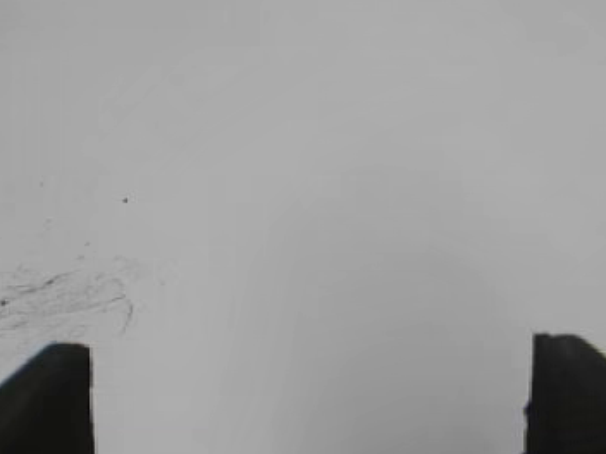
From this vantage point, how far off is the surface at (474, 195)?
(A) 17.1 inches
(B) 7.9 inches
A
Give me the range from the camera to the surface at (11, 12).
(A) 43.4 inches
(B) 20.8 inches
B
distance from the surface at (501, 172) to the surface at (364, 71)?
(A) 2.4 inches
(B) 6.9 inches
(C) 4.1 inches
C
